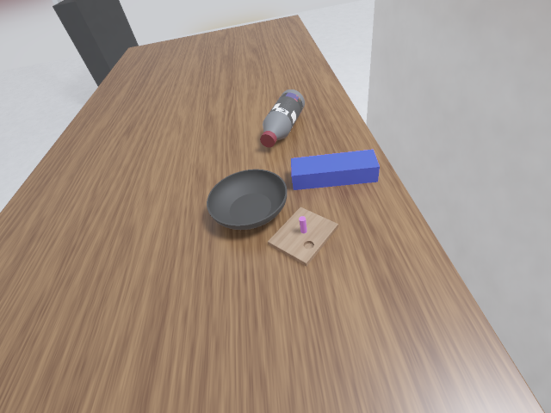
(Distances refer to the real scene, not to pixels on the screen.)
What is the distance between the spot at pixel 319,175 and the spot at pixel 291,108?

~8.0 inches

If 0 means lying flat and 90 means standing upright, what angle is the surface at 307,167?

~0 deg

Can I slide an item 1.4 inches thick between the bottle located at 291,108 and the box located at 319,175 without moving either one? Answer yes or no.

yes

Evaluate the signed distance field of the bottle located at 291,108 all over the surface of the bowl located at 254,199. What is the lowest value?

~3.6 inches

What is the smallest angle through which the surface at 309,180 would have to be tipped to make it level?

~90 deg

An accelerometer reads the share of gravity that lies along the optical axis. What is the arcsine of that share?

~44 deg

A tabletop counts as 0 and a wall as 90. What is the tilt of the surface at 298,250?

~0 deg

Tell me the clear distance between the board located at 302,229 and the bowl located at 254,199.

~0.7 inches

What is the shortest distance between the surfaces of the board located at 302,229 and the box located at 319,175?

~1.9 inches

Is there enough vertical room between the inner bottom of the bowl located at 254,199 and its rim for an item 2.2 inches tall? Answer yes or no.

no

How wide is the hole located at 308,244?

~0.6 inches

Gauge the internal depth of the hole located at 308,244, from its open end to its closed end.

~0.2 inches

